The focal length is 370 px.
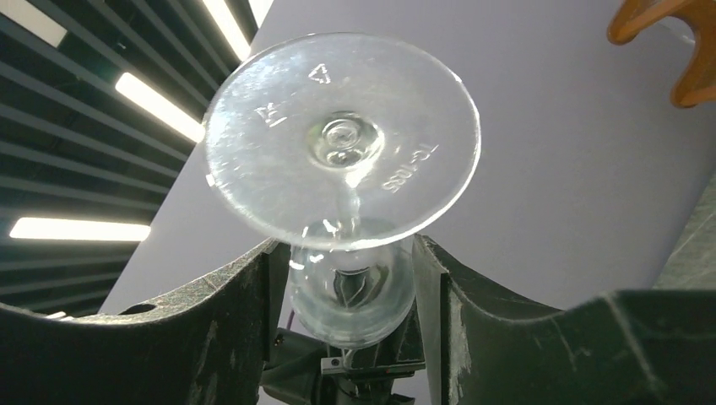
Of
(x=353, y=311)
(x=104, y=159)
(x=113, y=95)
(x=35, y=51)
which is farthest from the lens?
(x=104, y=159)

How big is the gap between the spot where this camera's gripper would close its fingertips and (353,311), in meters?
0.043

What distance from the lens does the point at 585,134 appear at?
26.56 inches

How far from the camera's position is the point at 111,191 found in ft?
7.539

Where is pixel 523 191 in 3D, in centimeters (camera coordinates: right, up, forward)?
(29.2, 1.6, 67.3)

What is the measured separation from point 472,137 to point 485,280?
0.124 feet

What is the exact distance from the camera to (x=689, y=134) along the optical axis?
667 millimetres

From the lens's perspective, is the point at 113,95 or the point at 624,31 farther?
the point at 113,95

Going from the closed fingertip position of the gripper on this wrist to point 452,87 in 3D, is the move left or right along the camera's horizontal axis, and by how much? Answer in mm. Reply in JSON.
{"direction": "right", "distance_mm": 31}

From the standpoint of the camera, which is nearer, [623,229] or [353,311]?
[353,311]

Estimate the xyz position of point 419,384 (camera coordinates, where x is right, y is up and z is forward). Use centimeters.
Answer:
(9.8, -33.1, 65.7)

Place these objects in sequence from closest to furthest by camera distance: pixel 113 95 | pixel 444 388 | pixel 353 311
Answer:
pixel 444 388 < pixel 353 311 < pixel 113 95

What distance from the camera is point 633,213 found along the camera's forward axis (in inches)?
26.13

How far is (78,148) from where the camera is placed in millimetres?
1920

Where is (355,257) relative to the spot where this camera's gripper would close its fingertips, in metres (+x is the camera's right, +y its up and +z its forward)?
(0.002, -0.008, 0.023)

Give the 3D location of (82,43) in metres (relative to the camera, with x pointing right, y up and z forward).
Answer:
(-1.277, 0.712, 1.638)

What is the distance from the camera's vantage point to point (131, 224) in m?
2.628

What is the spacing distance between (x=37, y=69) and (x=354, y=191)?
2.061m

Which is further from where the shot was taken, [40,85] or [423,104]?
[40,85]

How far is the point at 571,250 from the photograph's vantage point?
0.665m

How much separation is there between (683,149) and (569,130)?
209 millimetres

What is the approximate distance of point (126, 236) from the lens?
8.683ft

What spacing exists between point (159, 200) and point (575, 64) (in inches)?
114.59

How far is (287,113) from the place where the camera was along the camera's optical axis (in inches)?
4.07

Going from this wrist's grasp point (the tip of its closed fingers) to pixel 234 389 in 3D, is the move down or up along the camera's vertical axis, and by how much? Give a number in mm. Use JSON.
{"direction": "down", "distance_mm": 27}

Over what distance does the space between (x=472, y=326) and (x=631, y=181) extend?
2.510ft

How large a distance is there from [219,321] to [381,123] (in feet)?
0.213
